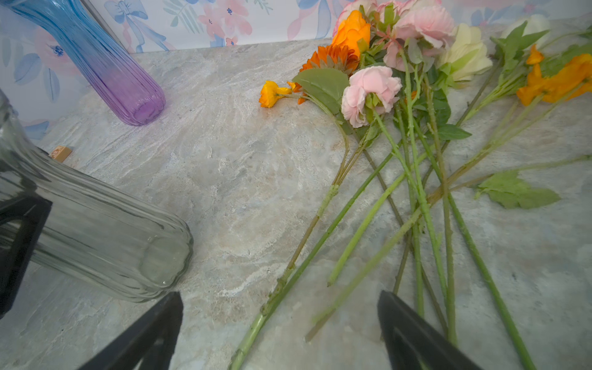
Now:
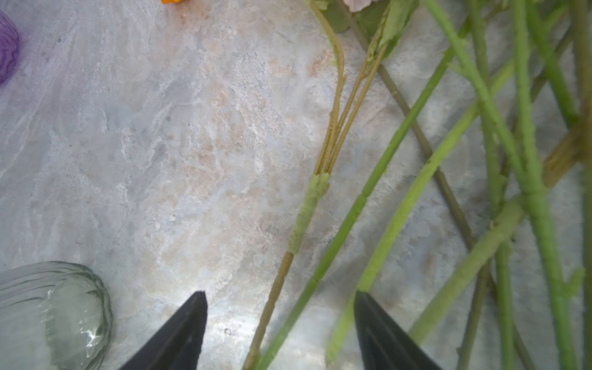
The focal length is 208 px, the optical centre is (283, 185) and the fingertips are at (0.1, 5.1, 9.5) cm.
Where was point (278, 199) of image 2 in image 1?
[308, 203]
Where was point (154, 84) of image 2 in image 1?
[245, 140]
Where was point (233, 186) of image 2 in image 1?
[284, 194]
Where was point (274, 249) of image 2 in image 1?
[303, 228]
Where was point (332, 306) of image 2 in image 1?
[333, 259]
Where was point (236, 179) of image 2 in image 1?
[286, 191]
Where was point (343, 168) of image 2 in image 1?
[345, 192]
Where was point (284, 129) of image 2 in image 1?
[315, 171]
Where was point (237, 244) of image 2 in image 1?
[282, 224]
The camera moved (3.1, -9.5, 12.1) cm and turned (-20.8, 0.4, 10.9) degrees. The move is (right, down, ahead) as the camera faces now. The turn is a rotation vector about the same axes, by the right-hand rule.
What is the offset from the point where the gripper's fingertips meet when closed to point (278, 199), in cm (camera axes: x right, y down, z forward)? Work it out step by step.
Same point in image 1: (308, 203)
Lens distortion: small
Corrected for the turn = (308, 203) rotated by (20.8, -0.4, -10.9) degrees = (303, 121)
Shift in y = 121 - 199 = -78 px
Pixels from centre = 121 - 185 = -64 px
Depth = (focal length · move down - pixels from centre · move ahead) / shift = (208 · (-9.5) - (-64) · 12.1) / (-78) = (-1976 - (-774.4)) / (-78) = -1201.6 / (-78) = 15.4 cm
Right of the camera = (x - centre x) · depth / focal length = (278 - 283) · 15.4 / 208 = -0.4 cm
Down from the camera = (y - centre y) · depth / focal length = (199 - 185) · 15.4 / 208 = 1.0 cm
Offset = (right, down, depth) - fingertips = (-0.4, 1.0, 15.4) - (0.1, 5.1, 9.5) = (-0.5, -4.1, 5.9) cm
Between the fingers? no
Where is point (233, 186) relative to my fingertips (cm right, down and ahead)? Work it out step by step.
Same point in image 1: (284, 194)
Lens distortion: small
Corrected for the turn = (284, 194) rotated by (20.8, -0.4, -10.9) degrees = (277, 116)
Shift in y = 116 - 186 = -70 px
Pixels from centre = 116 - 185 = -69 px
Depth = (focal length · move down - pixels from centre · move ahead) / shift = (208 · (-9.5) - (-69) · 12.1) / (-70) = (-1976 - (-834.9)) / (-70) = -1141.1 / (-70) = 16.3 cm
Right of the camera = (x - centre x) · depth / focal length = (233 - 283) · 16.3 / 208 = -3.9 cm
Down from the camera = (y - centre y) · depth / focal length = (186 - 185) · 16.3 / 208 = 0.1 cm
Offset = (right, down, depth) - fingertips = (-3.9, 0.1, 16.3) - (0.1, 5.1, 9.5) = (-4.0, -5.0, 6.8) cm
Between the fingers? no
